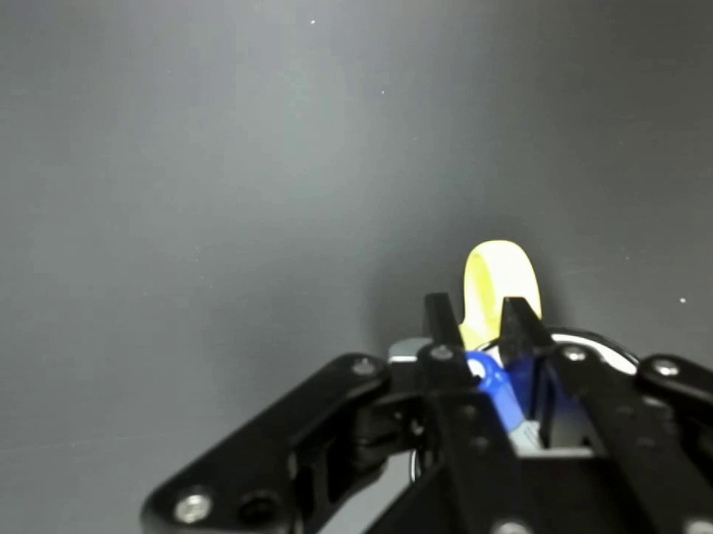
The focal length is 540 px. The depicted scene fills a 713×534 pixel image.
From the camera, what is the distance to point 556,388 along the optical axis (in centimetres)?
11.7

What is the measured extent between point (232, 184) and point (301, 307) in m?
0.070

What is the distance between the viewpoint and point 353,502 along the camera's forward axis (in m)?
0.274

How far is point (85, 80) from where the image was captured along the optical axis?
0.272 meters

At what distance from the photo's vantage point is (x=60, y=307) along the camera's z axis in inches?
10.71

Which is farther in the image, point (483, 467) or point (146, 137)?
point (146, 137)

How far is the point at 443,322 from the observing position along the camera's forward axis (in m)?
0.145

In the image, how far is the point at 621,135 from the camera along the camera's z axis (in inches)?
10.80

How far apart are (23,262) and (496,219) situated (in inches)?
9.18

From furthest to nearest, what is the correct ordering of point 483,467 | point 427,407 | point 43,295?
1. point 43,295
2. point 427,407
3. point 483,467

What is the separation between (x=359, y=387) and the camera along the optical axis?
0.112 m

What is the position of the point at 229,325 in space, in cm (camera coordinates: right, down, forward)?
(-6.2, 2.9, 27.3)

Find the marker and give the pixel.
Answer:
(499, 394)

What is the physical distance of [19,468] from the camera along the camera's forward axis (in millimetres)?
272

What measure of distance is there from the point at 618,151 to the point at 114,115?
0.253 metres

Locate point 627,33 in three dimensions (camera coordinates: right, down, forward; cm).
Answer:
(13.9, -12.0, 27.4)

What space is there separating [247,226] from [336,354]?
7.8 cm

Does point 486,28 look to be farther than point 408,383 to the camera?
Yes
